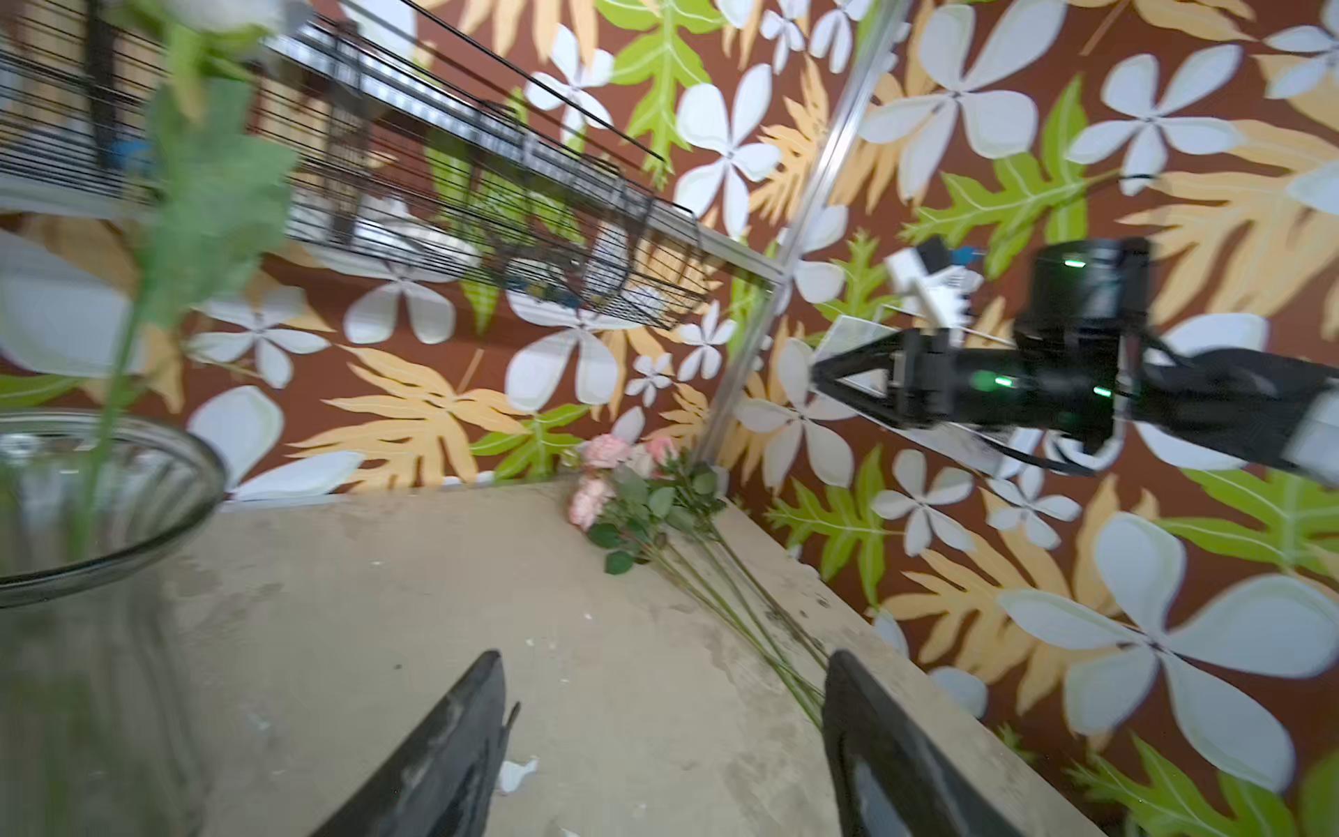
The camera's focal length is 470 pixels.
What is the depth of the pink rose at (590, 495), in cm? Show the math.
True span: about 6.6 cm
Edge pixels: (572, 523), (602, 479)
Span in pixels = sqrt((602 - 572)^2 + (523 - 479)^2) = 53 px
Depth = focal length * true span / span in pixels = 470 * 6.6 / 53 = 58.5 cm
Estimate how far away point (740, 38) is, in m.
0.599
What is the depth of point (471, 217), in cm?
49.3
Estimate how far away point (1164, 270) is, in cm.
53.0
